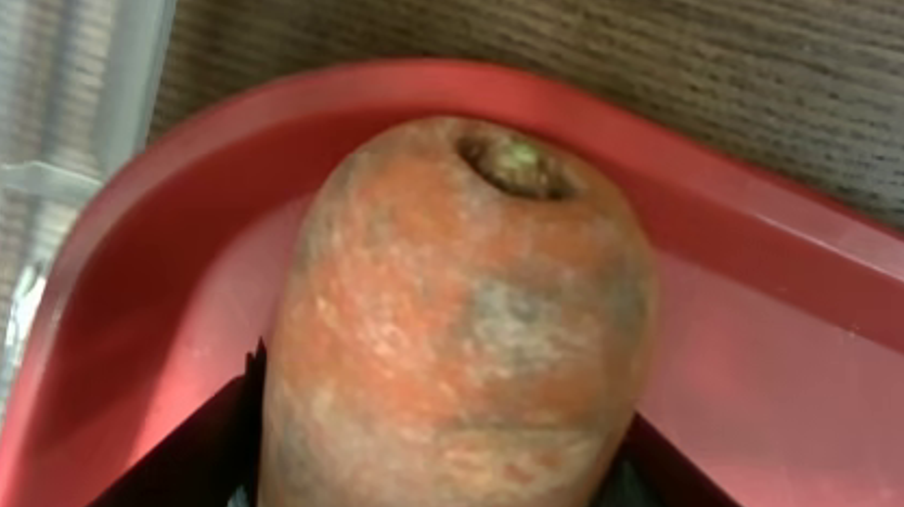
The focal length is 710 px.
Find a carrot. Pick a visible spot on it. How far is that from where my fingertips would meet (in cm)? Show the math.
Where the fingertips would meet: pixel (416, 413), depth ≈ 9.5 cm
Carrot: pixel (462, 328), depth ≈ 6.1 cm
Ahead = object depth - fingertip depth = 6.1 - 9.5 = -3.4 cm
Right of the fingertips ≈ 0.4 cm
Down from the fingertips ≈ -1.9 cm
Distance = √(ahead² + right² + down²) = √((-3.4)² + 0.4² + (-1.9)²) = 3.9 cm
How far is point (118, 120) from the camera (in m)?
0.096
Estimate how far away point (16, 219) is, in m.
0.101
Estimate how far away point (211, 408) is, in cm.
8.1
